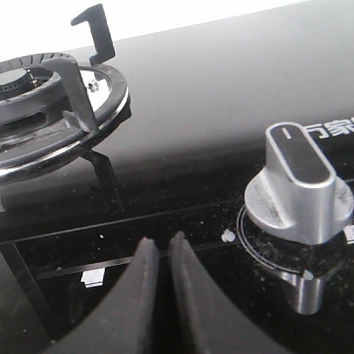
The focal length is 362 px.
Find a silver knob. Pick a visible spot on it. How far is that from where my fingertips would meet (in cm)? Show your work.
Where the fingertips would meet: pixel (161, 265), depth ≈ 11.6 cm
Silver knob: pixel (299, 185), depth ≈ 13.4 cm
Ahead = object depth - fingertip depth = 13.4 - 11.6 = 1.8 cm
Right of the fingertips ≈ 5.1 cm
Down from the fingertips ≈ -2.5 cm
Distance = √(ahead² + right² + down²) = √(1.8² + 5.1² + (-2.5)²) = 6.0 cm
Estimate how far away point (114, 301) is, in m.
0.077
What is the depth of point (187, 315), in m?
0.074
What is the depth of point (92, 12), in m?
0.327
